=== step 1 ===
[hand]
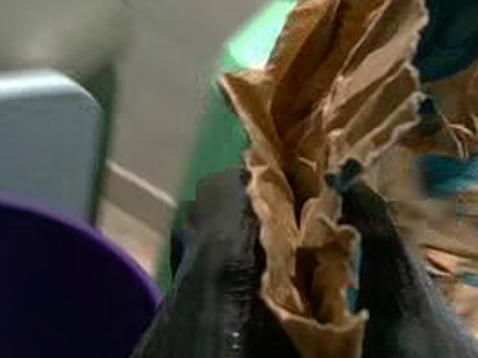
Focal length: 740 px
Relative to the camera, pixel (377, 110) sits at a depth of 7.6 centimetres.
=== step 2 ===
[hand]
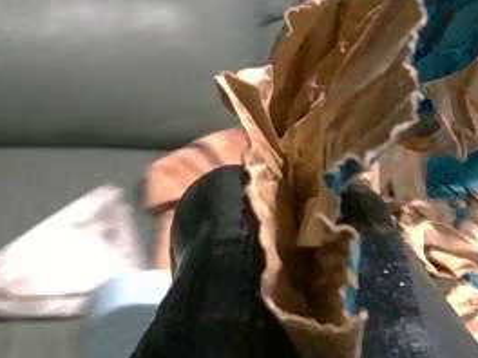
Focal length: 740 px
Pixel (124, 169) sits 88.8 centimetres from the camera.
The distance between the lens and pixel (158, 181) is 82.0 centimetres.
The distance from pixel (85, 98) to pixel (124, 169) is 10.1 centimetres.
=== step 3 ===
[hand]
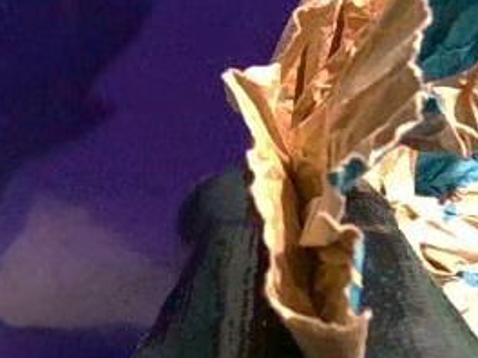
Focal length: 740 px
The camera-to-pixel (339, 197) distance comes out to 7.7 centimetres.
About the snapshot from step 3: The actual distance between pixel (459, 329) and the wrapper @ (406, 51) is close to 3.0 centimetres.
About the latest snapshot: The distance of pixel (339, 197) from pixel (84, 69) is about 18.1 centimetres.
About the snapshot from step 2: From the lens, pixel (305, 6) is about 9.1 centimetres away.
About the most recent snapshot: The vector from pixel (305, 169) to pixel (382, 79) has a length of 1.4 centimetres.
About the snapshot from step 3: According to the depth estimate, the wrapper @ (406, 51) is 8.0 centimetres from the camera.
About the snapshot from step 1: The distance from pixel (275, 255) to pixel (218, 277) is 0.6 centimetres.
